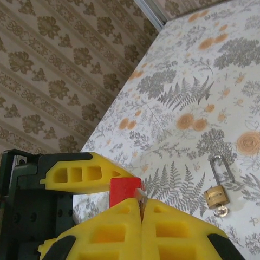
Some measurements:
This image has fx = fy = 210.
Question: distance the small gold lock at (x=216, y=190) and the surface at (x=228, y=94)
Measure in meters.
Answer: Roughly 0.195 m.

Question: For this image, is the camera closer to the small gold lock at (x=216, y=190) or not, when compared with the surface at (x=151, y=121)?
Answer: yes

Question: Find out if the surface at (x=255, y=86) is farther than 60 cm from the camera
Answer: no

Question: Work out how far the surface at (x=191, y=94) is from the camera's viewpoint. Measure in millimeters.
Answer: Looks like 471 mm.

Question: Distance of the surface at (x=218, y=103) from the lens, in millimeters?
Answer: Roughly 403 mm from the viewpoint.

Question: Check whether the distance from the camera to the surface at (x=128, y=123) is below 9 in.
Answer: no

